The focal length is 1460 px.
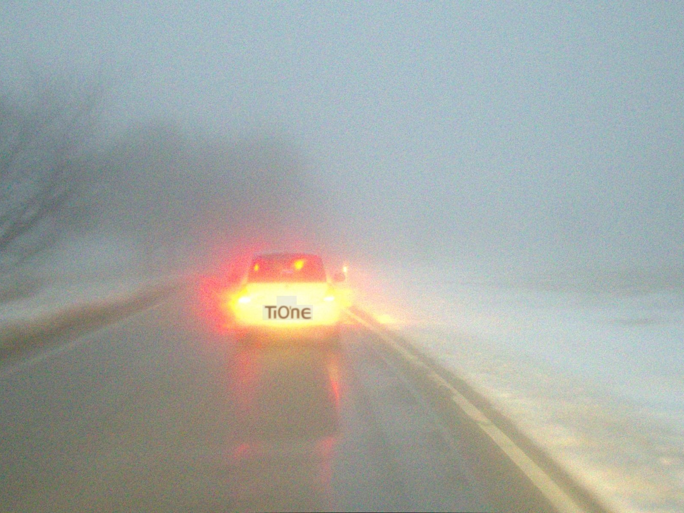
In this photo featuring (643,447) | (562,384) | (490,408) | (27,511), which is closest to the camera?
(27,511)

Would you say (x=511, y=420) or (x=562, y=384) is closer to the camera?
(x=511, y=420)

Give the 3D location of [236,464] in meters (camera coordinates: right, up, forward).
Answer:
(-0.72, -1.41, 10.03)

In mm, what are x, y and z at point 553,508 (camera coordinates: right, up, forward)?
(1200, -1421, 8286)

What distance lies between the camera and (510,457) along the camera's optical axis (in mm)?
10289

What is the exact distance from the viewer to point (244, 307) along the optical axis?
20969mm

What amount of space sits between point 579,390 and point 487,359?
327 cm

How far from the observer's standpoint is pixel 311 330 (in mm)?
20926

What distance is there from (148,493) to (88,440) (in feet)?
7.92

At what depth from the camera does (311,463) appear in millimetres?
10024

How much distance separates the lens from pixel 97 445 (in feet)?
36.4

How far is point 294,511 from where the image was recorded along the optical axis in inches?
325

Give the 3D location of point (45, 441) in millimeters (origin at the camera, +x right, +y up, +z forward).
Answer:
(-2279, -1412, 11290)

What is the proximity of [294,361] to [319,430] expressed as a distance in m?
9.17

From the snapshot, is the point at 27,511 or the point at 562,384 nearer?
the point at 27,511

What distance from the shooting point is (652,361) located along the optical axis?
21.4 m

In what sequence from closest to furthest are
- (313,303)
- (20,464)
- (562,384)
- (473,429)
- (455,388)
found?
(20,464) < (473,429) < (455,388) < (562,384) < (313,303)

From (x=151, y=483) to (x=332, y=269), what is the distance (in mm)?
11981

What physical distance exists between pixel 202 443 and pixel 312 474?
5.52 ft

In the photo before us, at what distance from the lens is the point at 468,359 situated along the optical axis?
19004 mm

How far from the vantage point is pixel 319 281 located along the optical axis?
20892 millimetres

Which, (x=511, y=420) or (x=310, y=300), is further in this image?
(x=310, y=300)

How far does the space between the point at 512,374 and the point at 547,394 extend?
2056mm
